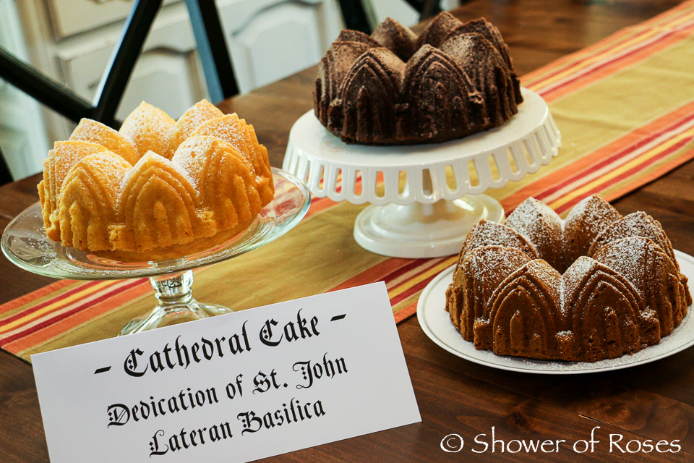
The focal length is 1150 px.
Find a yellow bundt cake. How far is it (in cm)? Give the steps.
Pixel: (155, 184)
Edges: (40, 200), (268, 167)
Size in the image = √((268 − 40)² + (200 − 167)²) = 230 px
True size ≈ 22.1 cm
Depth = focal length × true size ÷ size in the image = 1150 × 22.1 ÷ 230 = 110.5 cm
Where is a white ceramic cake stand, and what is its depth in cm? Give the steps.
Pixel: (426, 179)
Edges: (313, 192), (556, 153)
Size in the image = √((556 − 313)² + (192 − 153)²) = 246 px
True size ≈ 27.6 cm
Depth = focal length × true size ÷ size in the image = 1150 × 27.6 ÷ 246 = 129.0 cm
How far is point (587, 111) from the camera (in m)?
1.715
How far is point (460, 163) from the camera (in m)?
1.237
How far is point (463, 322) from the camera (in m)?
1.067
